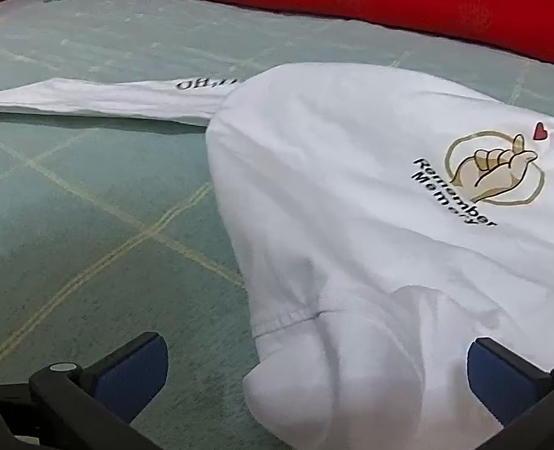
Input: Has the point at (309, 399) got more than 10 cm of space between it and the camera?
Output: yes
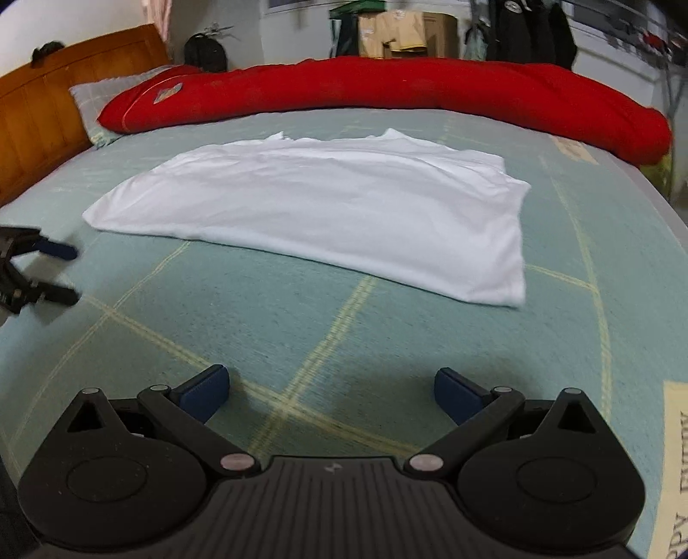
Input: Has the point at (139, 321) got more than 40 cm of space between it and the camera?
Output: no
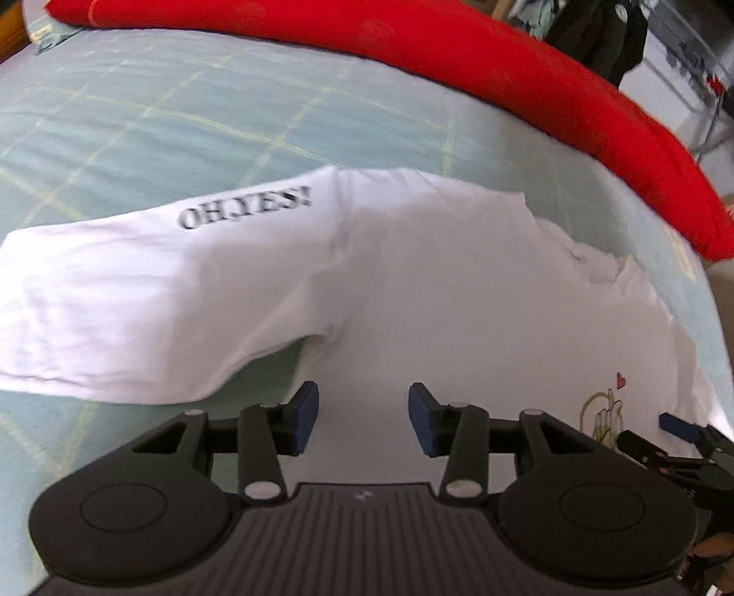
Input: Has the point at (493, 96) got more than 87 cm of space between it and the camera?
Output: no
